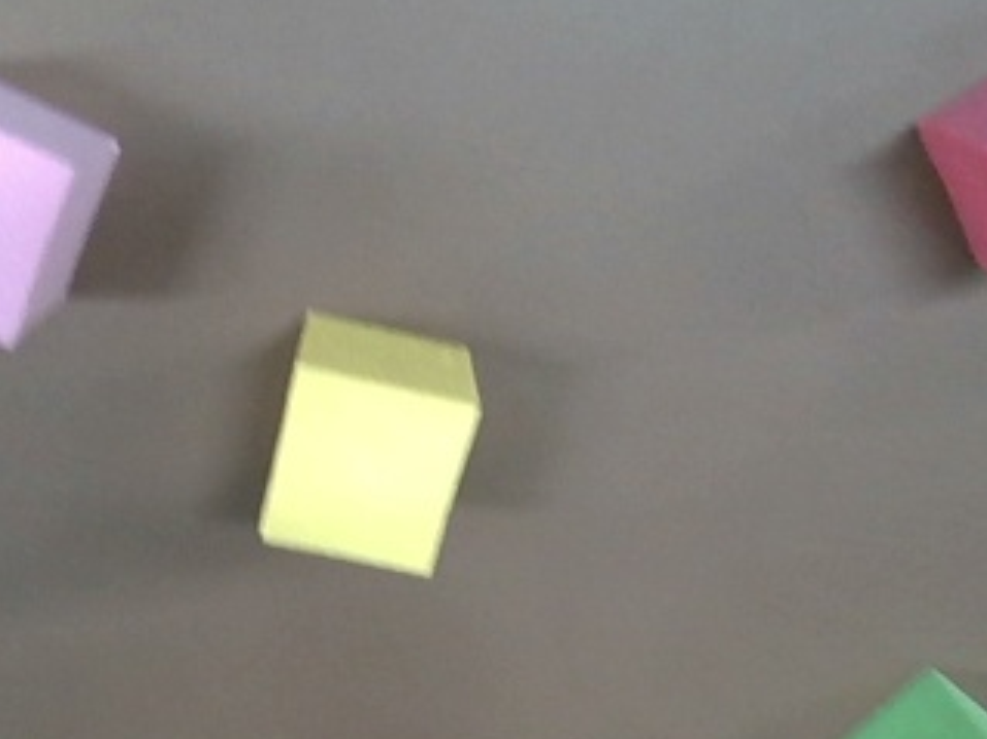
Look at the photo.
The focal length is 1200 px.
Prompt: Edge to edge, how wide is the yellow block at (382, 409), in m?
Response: Around 0.059 meters.

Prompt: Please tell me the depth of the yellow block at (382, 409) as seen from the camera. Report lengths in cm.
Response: Around 38.1 centimeters.

